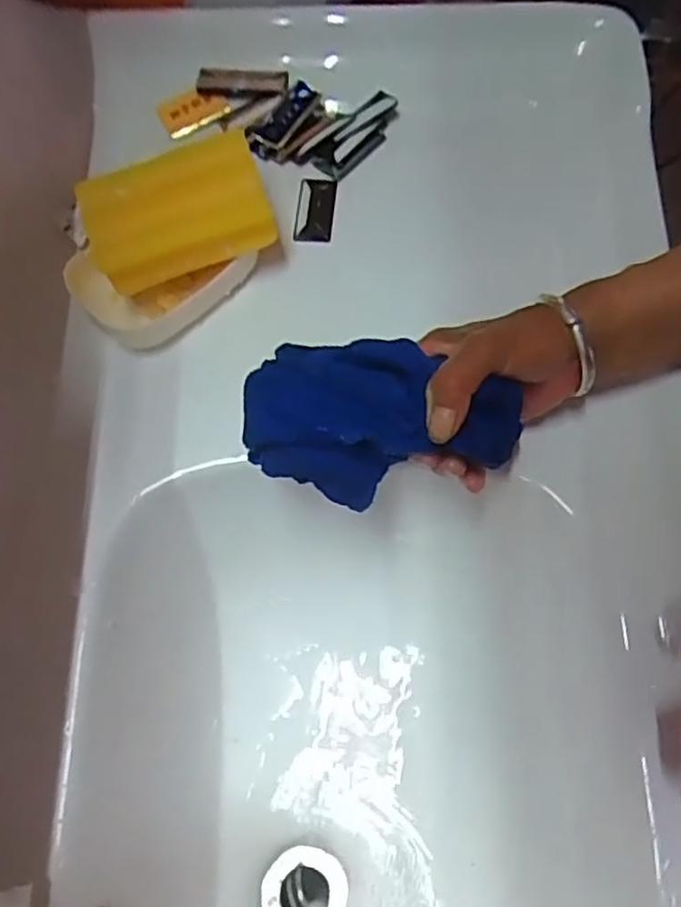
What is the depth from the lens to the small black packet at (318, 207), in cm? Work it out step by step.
Edges: (319, 178), (311, 242)
Actual size across the line of sight ≈ 4.5 cm
Size in pixels = sqrt((319 - 311)^2 + (242 - 178)^2) = 64 px
Focal length ≈ 670 px
Distance = focal length * actual size / size in pixels = 670 * 4.5 / 64 = 47.1 cm
